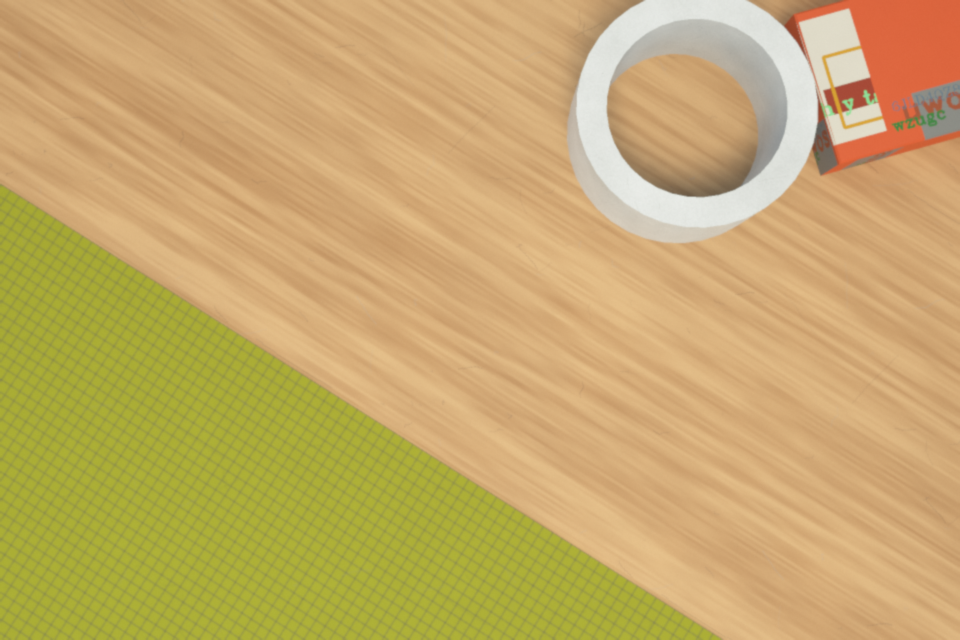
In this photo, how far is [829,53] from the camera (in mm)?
479

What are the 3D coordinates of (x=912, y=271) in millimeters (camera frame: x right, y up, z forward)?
(198, 22, 501)

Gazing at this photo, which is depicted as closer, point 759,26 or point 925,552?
point 759,26

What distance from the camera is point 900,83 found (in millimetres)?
478

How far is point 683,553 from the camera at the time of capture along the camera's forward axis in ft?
1.61

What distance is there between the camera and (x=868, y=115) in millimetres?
477

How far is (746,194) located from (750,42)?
66 millimetres

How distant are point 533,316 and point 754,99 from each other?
0.14 m

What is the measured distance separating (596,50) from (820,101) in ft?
0.34

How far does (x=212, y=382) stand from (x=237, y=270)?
2.360 ft

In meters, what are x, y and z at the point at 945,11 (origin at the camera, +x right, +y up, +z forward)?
(0.205, 0.136, 0.480)

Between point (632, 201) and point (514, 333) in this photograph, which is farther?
point (514, 333)

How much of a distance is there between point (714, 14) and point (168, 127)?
0.820 feet

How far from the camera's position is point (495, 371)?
49.8 cm

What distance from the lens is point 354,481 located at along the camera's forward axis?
3.885 feet

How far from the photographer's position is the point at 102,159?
503 millimetres

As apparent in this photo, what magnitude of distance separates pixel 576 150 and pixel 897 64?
0.478 ft

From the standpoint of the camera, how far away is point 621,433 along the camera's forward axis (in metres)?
0.50

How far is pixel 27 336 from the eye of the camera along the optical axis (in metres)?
1.19

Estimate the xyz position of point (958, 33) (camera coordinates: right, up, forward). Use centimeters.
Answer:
(21.0, 12.6, 48.0)
